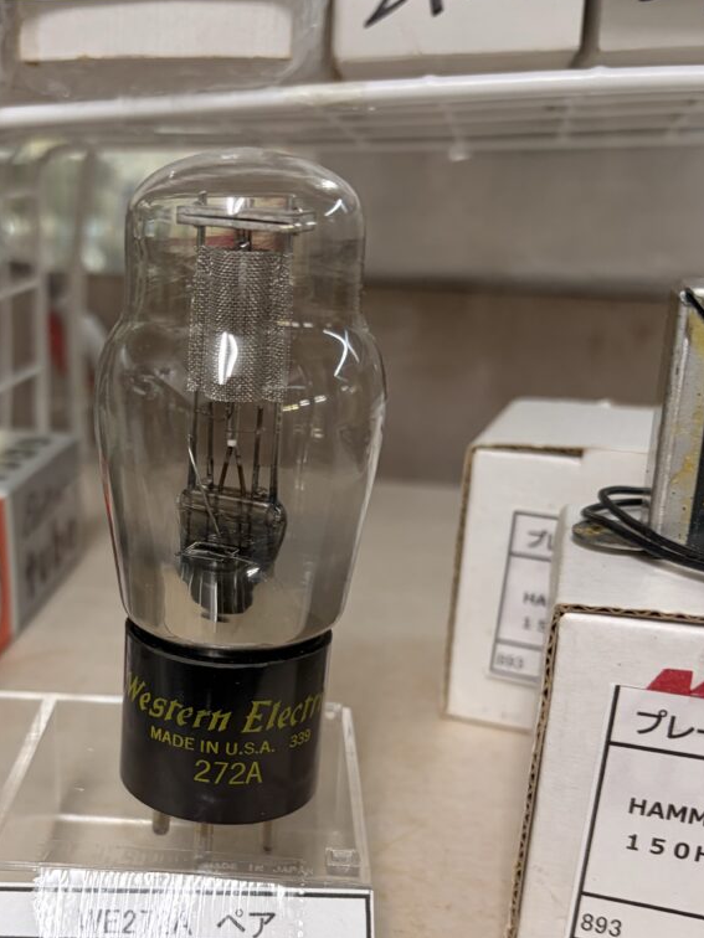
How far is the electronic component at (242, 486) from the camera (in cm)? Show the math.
Edges: (238, 152), (238, 825)
Physical size ≈ 10.9 cm
Size in the image = 825 - 152 = 673 px
Focal length ≈ 1120 px
Distance from the camera = focal length * physical size / size in the image = 1120 * 10.9 / 673 = 18.1 cm
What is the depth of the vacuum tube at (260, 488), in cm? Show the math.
Edges: (238, 153), (238, 823)
Physical size ≈ 10.9 cm
Size in the image = 823 - 153 = 670 px
Distance from the camera = focal length * physical size / size in the image = 1120 * 10.9 / 670 = 18.2 cm
